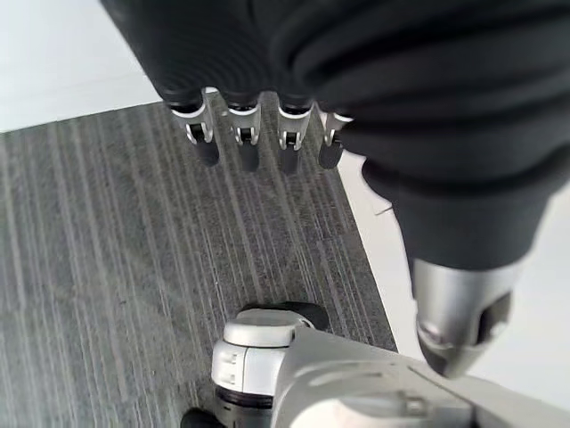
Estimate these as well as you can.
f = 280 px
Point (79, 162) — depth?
626 millimetres
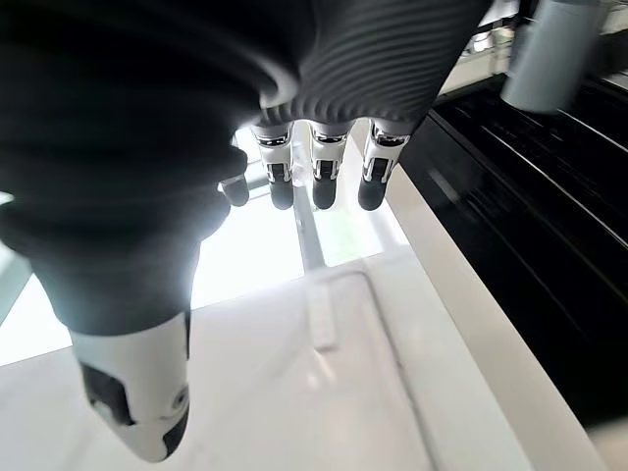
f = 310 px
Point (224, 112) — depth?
58 millimetres
